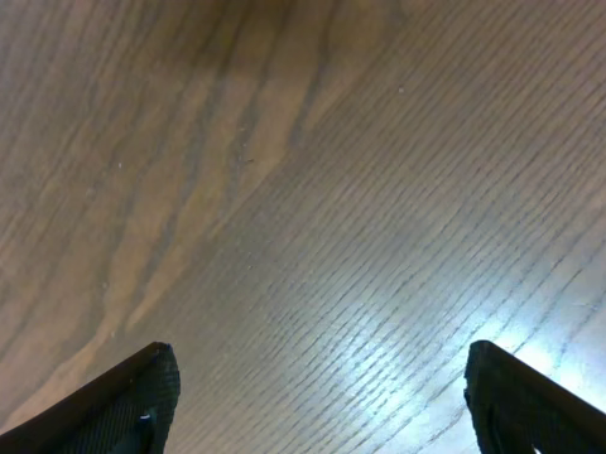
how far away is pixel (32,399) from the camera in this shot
10.3 inches.
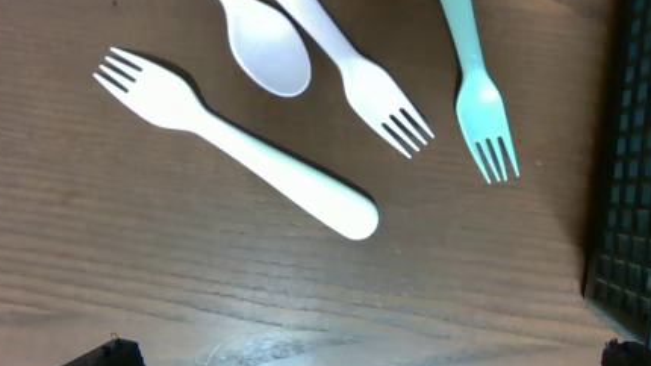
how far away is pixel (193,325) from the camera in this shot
10.0 inches.
